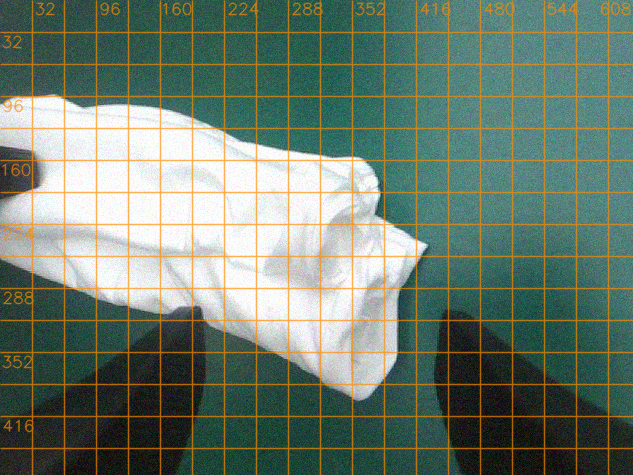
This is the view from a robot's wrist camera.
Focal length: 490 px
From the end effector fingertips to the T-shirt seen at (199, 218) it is 129 millimeters.
